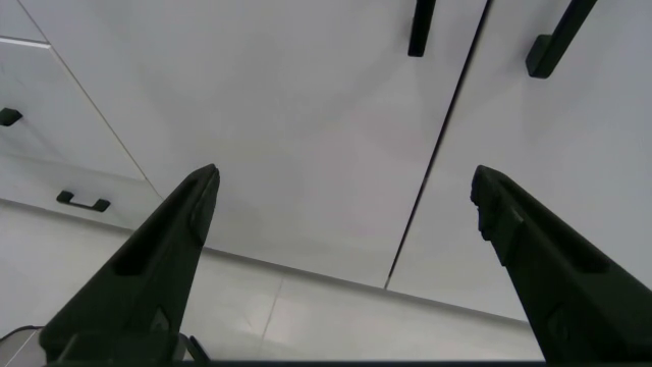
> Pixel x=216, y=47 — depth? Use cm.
28.3 cm
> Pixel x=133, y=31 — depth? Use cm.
29.5 cm
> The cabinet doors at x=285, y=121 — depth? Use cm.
32.9 cm
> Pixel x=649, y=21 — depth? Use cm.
18.8 cm
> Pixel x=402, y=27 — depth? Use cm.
22.7 cm
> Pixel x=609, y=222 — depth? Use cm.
31.0 cm
